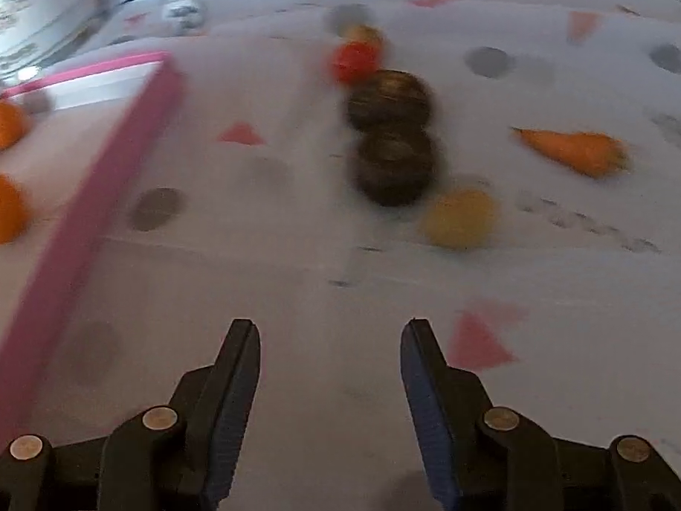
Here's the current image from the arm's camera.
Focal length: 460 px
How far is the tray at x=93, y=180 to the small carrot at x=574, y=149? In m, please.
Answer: approx. 0.236 m
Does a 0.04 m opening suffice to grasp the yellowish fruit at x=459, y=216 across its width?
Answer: yes
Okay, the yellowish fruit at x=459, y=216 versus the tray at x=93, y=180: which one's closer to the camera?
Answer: the yellowish fruit
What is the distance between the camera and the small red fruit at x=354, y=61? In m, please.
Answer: approx. 0.253 m
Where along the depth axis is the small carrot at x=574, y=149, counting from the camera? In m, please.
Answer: approx. 0.198 m
